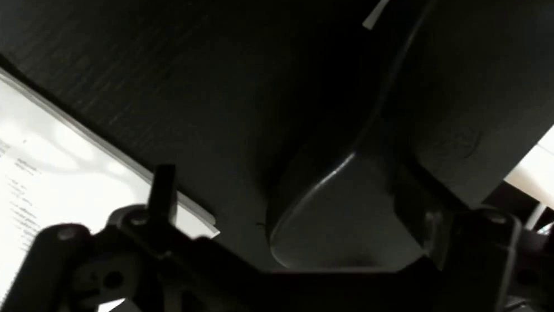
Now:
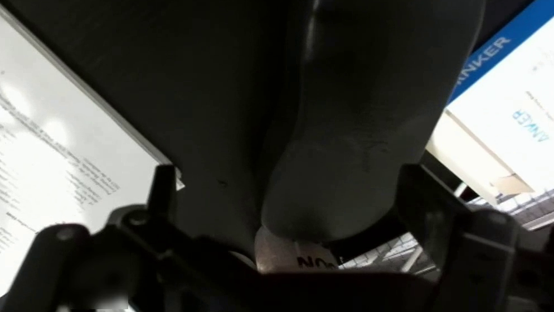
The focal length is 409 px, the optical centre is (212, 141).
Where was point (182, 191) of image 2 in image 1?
[217, 236]
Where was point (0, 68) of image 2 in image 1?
[22, 138]
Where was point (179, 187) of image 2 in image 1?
[214, 232]
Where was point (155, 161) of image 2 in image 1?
[186, 209]
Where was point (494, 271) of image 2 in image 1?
on the gripper
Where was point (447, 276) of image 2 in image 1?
on the gripper
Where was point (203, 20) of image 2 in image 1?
[214, 66]
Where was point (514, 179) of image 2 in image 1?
out of view
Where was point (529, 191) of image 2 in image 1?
out of view
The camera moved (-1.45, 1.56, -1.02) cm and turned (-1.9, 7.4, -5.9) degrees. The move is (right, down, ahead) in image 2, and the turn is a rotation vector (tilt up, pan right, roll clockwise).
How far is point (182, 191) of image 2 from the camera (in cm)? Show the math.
Same point in image 1: (217, 236)
Lens distortion: small
Without the rotation = (217, 236) rotated by (1.9, -7.4, 5.9) degrees = (155, 220)
Disparity in y = 220 − 191 = 29 px
Pixels from centre = 220 − 141 = 79 px
Depth = (focal length × move down − pixels from centre × move ahead) ÷ disparity = (409 × 1.56 − 79 × (-1.02)) ÷ 29 = (638.04 − (-80.58)) ÷ 29 = 718.62 ÷ 29 = 24.8 cm
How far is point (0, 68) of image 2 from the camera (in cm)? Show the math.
Same point in image 1: (22, 138)
Lens distortion: small
Without the rotation = (22, 138) rotated by (1.9, -7.4, 5.9) degrees = (-45, 100)
Disparity in x = -45 − 0 = -45 px
Pixels from centre = -45 − 212 = -257 px
Depth = (focal length × move right − pixels from centre × move ahead) ÷ disparity = (409 × (-1.45) − (-257) × (-1.02)) ÷ (-45) = (-593.05 − 262.14) ÷ (-45) = -855.19 ÷ (-45) = 19.0 cm
